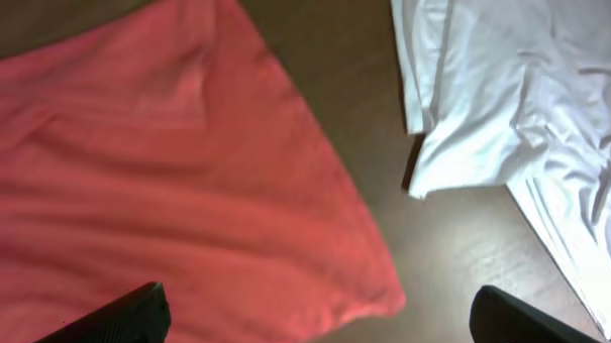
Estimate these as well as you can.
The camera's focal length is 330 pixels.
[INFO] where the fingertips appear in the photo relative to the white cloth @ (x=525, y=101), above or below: Below.
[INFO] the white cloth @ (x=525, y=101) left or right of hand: Right.
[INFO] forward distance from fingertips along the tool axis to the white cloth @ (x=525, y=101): 27.6 cm.
